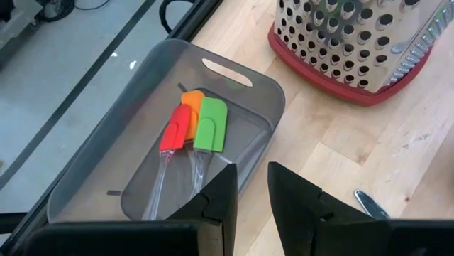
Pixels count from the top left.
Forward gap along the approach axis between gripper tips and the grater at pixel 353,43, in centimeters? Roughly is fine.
9cm
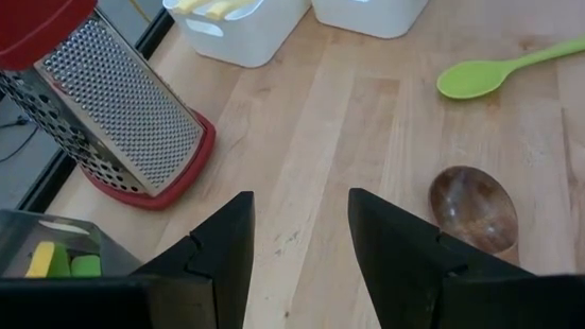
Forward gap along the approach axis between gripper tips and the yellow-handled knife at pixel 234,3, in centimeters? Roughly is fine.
32cm
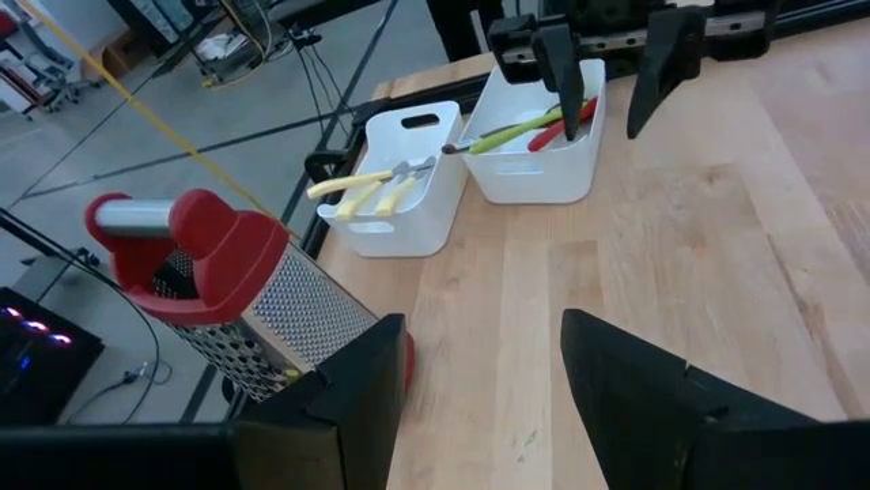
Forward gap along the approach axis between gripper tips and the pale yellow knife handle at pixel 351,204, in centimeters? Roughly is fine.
36cm
